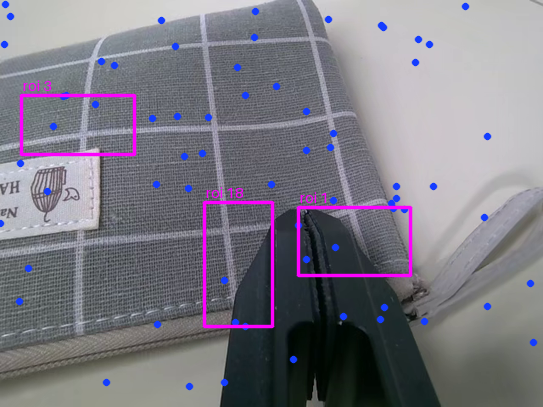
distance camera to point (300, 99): 5 inches.
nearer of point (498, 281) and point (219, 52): Point (498, 281).
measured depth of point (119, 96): 5 inches.
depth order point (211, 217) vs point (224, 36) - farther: Point (224, 36).
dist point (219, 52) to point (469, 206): 4 inches.
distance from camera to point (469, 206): 4 inches.
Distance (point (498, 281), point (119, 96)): 5 inches.
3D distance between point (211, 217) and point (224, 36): 3 inches.
